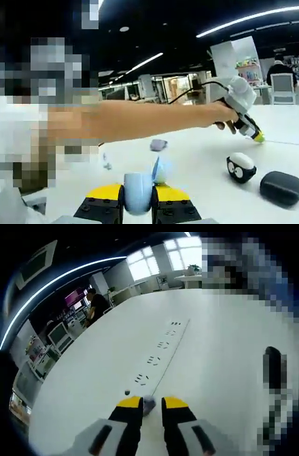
Input: Range to the spot at pixel (104, 185)? Use cm.
Output: about 30.3 cm
Input: Depth to the spot at pixel (128, 180), please. Use cm.
Output: about 9.6 cm
Input: From the spot at pixel (128, 180), how far is the spot at pixel (98, 23)? Use cm.
Output: about 325.8 cm
Input: What's the distance from my viewpoint to the spot at pixel (111, 12)? Use cm.
Output: about 225.7 cm
Input: What distance separates the spot at pixel (174, 82) from the spot at pixel (231, 94)? Use cm.
Output: about 522.1 cm
Input: Measure the straight-line distance from the spot at pixel (104, 185) to the spot at pixel (111, 12). Use cm.
Output: about 296.1 cm
Input: From the camera, how far is the spot at pixel (138, 148)? Use cm.
Output: about 51.8 cm
